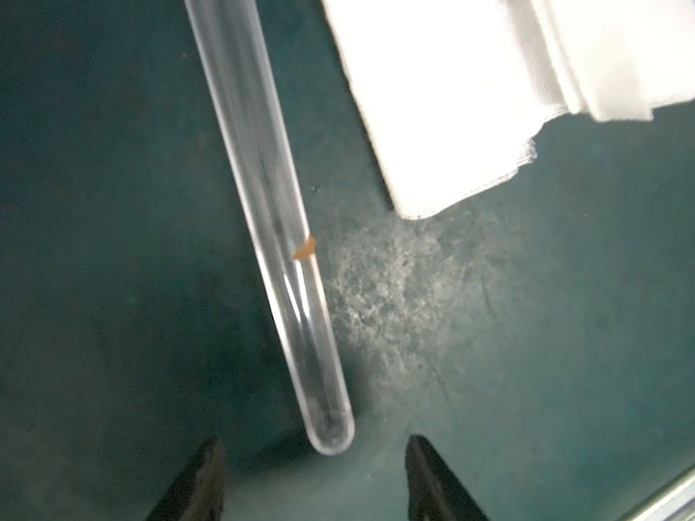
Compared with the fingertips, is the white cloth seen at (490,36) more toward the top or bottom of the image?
Top
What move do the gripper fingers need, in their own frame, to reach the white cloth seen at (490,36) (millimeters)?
Right 49 mm, then up 92 mm, then forward 56 mm
